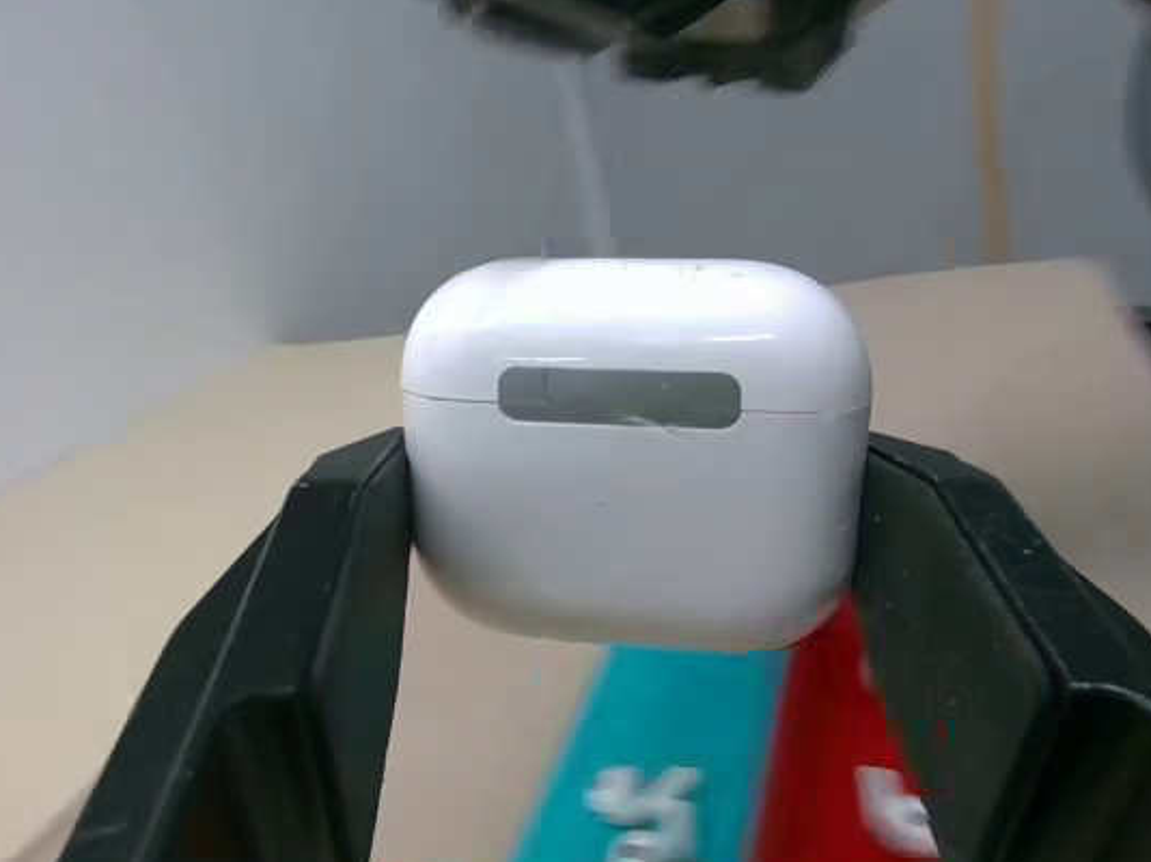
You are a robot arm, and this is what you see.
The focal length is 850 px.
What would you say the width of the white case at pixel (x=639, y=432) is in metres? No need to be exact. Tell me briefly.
0.05 m

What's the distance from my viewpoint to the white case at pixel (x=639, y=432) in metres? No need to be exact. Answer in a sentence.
It's roughly 0.09 m from the lens.

